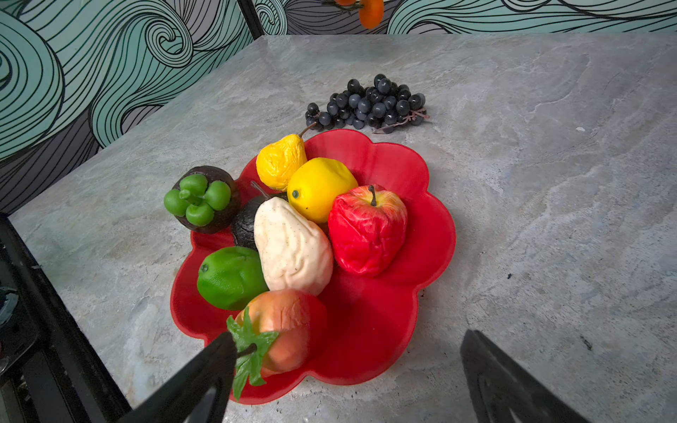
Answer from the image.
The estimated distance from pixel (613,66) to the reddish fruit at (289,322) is 20.5 inches.
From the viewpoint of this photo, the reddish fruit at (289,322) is 5.8 inches away.
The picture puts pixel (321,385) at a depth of 7.4 inches.
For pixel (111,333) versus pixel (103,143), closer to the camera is pixel (111,333).
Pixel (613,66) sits 13.3 inches from the camera.
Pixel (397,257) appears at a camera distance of 8.6 inches.
